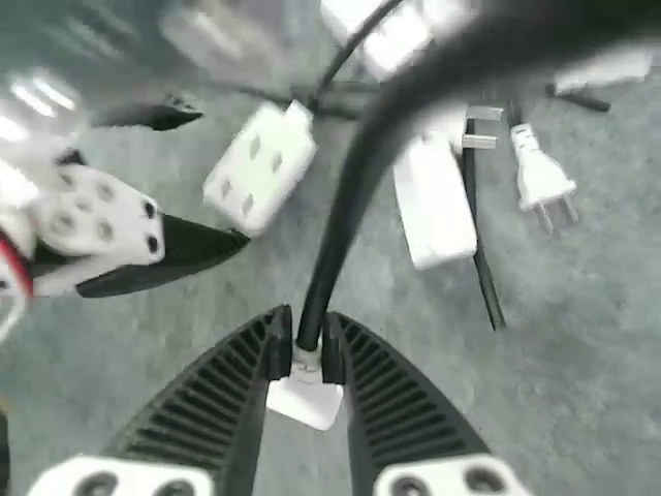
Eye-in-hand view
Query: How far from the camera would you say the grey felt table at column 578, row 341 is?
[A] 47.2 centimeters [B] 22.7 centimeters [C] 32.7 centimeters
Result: B
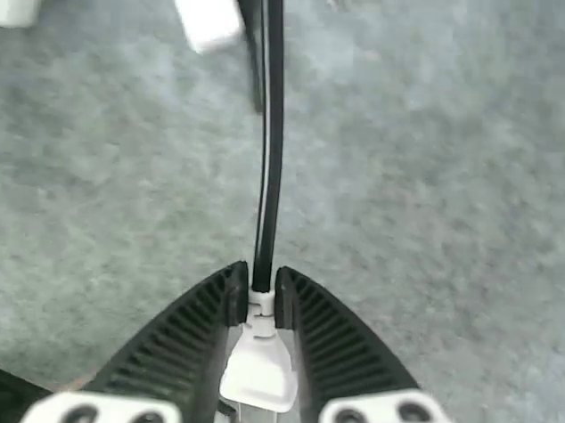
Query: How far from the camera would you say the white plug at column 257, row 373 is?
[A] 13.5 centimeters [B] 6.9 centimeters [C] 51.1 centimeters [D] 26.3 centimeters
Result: A
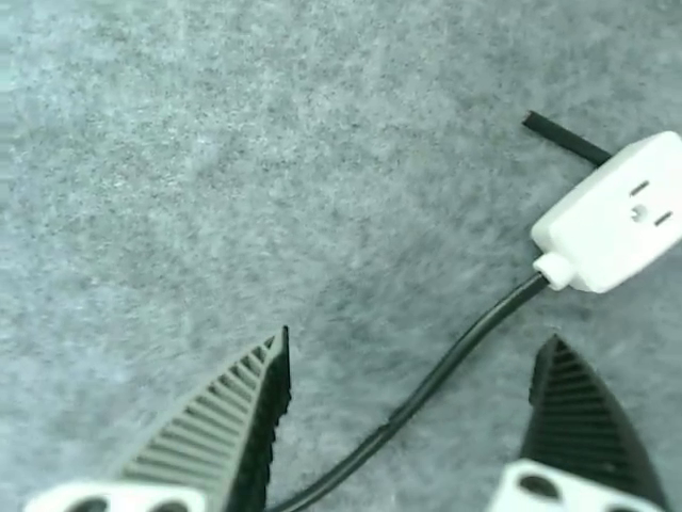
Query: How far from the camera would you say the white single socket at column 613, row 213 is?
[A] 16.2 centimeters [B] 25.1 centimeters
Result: A
